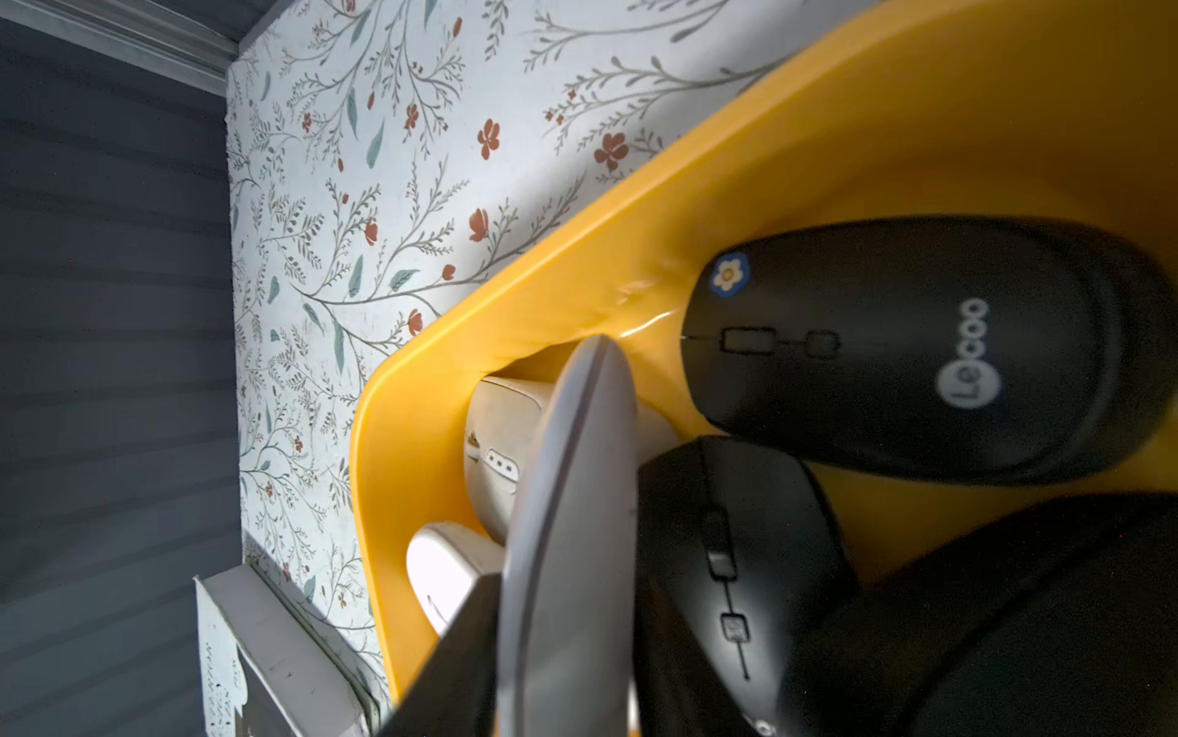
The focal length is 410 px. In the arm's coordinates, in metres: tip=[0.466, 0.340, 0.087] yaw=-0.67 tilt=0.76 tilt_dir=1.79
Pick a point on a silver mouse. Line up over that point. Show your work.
Silver mouse: at (567, 542)
Spot straight below the gripper: (638, 546)
Error right in the image ≈ 0.012 m, after correcting for the viewing angle (in raw pixels, the point is left of the landing spot)
Error up in the image ≈ 0.021 m
Image right, in the arm's axes = (cos(yaw), sin(yaw)) = (cos(-0.67), sin(-0.67)) = (0.784, -0.621)
Image up, in the arm's axes = (-sin(yaw), cos(yaw)) = (0.621, 0.784)
Move = error right × image right + error up × image up = 0.012 × (0.784, -0.621) + 0.021 × (0.621, 0.784) = (0.022, 0.009) m
Target = tip + move = (0.466, 0.340) + (0.022, 0.009) = (0.488, 0.349) m
Length of the move = √(0.022² + 0.009²) = 0.024 m
Lined up before the move (within 0.02 m)? 0.024 ≥ 0.02, so no
